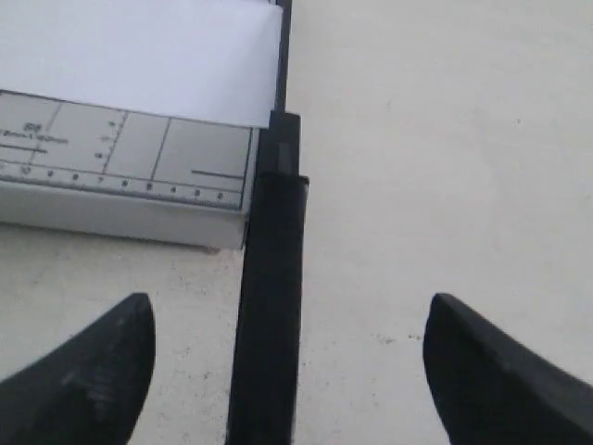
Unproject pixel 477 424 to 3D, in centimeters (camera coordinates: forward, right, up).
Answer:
(9.2, 3.7, -4.4)

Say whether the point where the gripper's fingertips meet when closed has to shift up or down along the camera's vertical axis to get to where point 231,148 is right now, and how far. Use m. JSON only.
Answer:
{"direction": "up", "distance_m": 0.058}

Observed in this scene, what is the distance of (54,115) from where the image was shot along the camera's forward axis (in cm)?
21.3

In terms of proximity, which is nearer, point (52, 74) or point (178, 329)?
point (178, 329)

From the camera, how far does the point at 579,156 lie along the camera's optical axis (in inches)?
12.40

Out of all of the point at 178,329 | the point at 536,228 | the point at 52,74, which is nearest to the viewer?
the point at 178,329

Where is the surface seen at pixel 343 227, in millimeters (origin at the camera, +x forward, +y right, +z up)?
(247, 26, -13)

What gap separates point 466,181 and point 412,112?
6.3 centimetres

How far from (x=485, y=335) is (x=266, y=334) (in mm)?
62

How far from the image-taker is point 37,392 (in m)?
0.07

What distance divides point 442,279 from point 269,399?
142 millimetres

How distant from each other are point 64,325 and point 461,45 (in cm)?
34.6

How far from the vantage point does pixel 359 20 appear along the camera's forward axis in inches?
14.72

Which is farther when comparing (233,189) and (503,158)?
(503,158)

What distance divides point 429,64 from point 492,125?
0.232ft

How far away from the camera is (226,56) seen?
0.849ft

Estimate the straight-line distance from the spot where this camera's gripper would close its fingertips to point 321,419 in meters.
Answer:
0.09

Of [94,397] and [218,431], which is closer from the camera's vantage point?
[94,397]

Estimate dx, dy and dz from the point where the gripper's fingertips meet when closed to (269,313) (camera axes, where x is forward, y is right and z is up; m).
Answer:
(0.018, -0.007, -0.002)

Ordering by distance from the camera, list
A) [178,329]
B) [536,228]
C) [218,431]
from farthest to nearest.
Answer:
1. [536,228]
2. [178,329]
3. [218,431]

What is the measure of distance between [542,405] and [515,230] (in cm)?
21.5

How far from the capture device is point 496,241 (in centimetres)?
25.8

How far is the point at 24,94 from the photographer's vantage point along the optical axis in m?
0.22

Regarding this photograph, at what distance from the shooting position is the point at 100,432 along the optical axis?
0.09 m

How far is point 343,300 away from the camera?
221 mm

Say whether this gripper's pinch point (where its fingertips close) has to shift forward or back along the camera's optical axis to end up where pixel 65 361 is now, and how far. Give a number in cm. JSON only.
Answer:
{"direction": "back", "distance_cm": 3.8}

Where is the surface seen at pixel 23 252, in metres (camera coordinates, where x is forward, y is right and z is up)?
(0.210, -0.124, -0.023)
